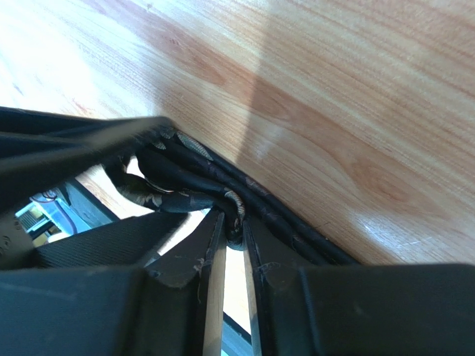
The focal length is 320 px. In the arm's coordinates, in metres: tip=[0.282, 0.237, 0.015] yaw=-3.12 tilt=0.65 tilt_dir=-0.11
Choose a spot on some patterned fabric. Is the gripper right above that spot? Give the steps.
Patterned fabric: pixel (181, 166)
Spot straight below the gripper: (247, 204)
Error right in the image ≈ -0.033 m
Error up in the image ≈ 0.014 m
Image right, in the arm's axes = (cos(yaw), sin(yaw)) = (cos(-3.12), sin(-3.12)) = (-1.000, -0.022)
Image up, in the arm's axes = (-sin(yaw), cos(yaw)) = (0.022, -1.000)
Move = error right × image right + error up × image up = -0.033 × (-1.000, -0.022) + 0.014 × (0.022, -1.000) = (0.033, -0.013) m
New position = tip + move = (0.282, 0.237) + (0.033, -0.013) = (0.315, 0.224) m
Length of the move = √(0.033² + (-0.013)²) = 0.035 m
Lined up (within 0.02 m)? 0.035 ≥ 0.02, so no
